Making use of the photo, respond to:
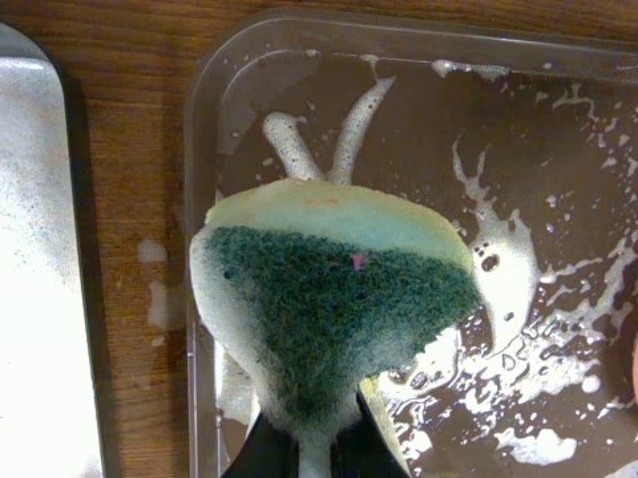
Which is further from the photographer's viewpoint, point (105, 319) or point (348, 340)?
point (105, 319)

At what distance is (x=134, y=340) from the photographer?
0.22 meters

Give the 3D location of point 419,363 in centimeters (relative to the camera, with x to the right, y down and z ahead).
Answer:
(5.7, 7.1, 24.6)

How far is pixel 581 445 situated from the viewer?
0.28m

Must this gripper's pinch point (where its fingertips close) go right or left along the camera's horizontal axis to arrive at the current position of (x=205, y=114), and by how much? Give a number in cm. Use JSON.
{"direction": "left", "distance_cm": 5.1}

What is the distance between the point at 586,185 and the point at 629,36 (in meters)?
0.08

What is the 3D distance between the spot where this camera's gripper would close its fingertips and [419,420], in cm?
18.6

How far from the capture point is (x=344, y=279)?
74 mm

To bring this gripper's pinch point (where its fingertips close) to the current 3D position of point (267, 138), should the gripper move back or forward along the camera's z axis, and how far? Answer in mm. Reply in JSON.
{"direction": "forward", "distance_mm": 109}

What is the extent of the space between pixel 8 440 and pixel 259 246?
0.23 m

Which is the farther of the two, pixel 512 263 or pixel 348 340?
pixel 512 263

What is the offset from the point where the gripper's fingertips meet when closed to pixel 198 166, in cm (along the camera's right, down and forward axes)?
(-5.6, -6.8, 10.7)

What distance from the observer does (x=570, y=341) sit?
0.853ft

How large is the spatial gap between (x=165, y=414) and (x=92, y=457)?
0.138 feet

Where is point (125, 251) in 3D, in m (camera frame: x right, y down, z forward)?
(-0.093, 0.006, 0.208)

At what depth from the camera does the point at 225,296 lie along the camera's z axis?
79 millimetres

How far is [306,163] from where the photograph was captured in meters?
0.21

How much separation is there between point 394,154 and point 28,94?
166mm

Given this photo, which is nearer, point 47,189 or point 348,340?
point 348,340

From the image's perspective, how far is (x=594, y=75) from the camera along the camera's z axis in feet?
0.73

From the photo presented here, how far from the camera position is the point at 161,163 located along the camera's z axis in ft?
0.66

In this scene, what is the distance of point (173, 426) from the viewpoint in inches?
9.16

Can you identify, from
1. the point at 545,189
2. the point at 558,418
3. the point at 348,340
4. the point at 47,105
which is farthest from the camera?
the point at 558,418

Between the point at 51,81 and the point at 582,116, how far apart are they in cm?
25.9

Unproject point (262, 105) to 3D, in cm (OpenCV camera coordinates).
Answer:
(-2.6, -6.2, 20.1)

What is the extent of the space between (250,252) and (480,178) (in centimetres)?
18.3

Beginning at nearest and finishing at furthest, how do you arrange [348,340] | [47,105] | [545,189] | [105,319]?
[348,340] → [47,105] → [105,319] → [545,189]
